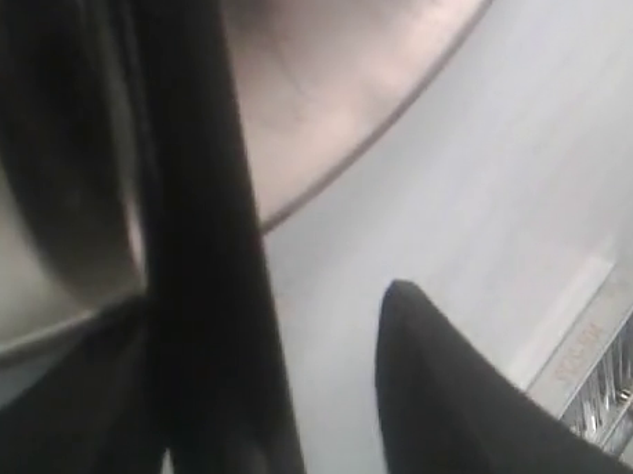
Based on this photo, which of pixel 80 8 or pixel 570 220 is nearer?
pixel 80 8

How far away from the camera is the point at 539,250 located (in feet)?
0.684

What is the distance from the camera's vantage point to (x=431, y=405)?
3.16 inches

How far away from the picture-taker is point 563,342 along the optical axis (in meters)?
0.245

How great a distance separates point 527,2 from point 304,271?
8.4 centimetres

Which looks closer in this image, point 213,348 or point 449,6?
point 213,348

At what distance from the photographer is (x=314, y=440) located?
0.158 meters

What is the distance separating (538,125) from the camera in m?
0.182

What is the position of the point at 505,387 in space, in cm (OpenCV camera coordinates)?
(2.2, 1.8, 8.4)

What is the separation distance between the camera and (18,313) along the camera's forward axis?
0.323 feet

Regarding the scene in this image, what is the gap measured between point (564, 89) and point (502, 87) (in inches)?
1.24

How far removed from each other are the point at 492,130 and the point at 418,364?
0.094 meters

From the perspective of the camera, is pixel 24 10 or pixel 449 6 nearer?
pixel 24 10

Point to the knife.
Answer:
(188, 198)

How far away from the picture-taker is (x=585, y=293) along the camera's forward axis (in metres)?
0.244

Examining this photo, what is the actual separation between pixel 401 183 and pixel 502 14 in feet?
0.150

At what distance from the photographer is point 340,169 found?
133mm

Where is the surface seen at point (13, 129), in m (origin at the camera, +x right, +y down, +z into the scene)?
(-0.040, -0.014, 0.088)
